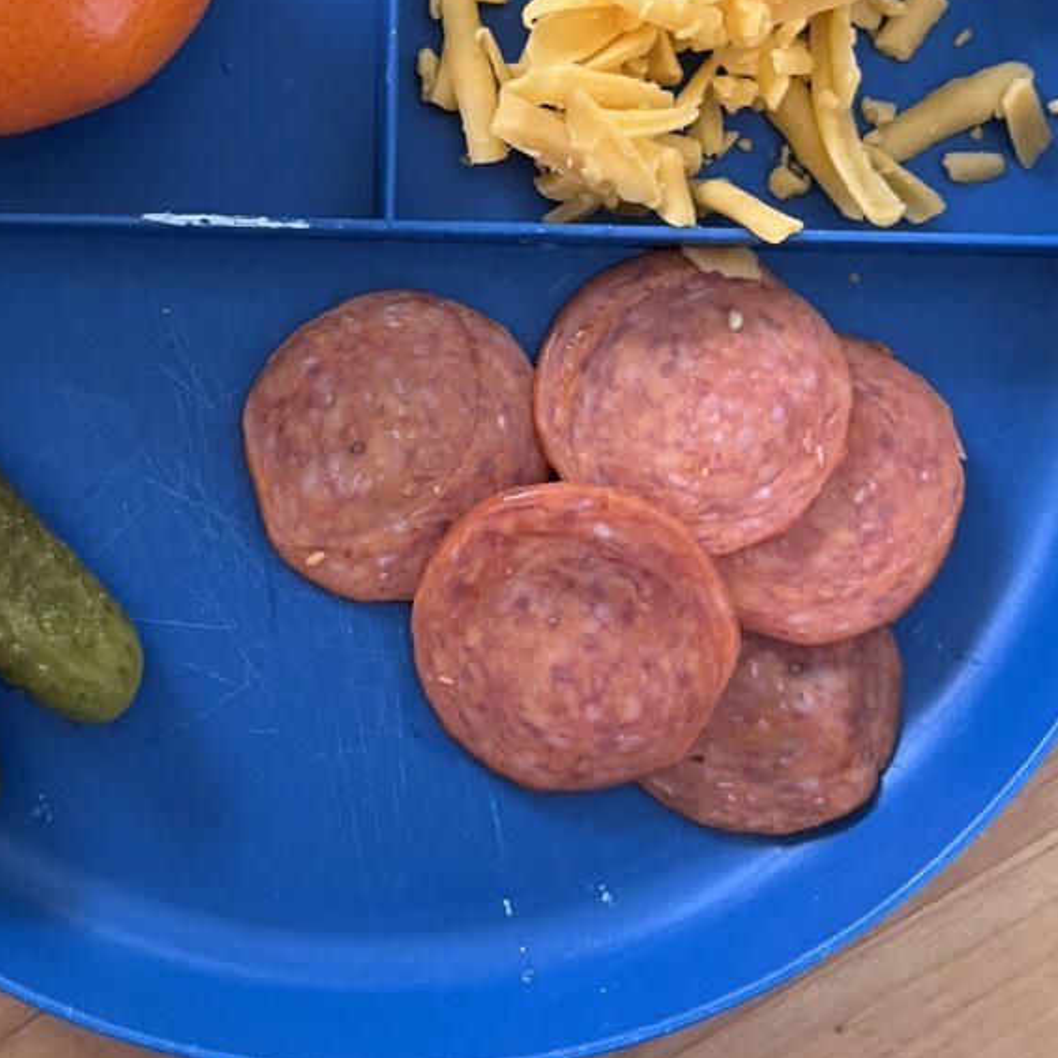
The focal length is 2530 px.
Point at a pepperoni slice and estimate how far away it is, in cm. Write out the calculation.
Position in the image: (572, 635)
Opposite edges: (414, 605), (729, 671)
Apparent size = √((729 - 414)² + (671 - 605)²) = 322 px
Physical size ≈ 4.2 cm
Depth = focal length · physical size / apparent size = 2530 · 4.2 / 322 = 33.0 cm
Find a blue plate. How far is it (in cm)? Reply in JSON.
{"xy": [330, 193], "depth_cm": 33.8}
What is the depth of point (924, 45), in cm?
34.2
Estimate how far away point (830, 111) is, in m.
0.33
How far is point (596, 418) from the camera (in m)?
0.34
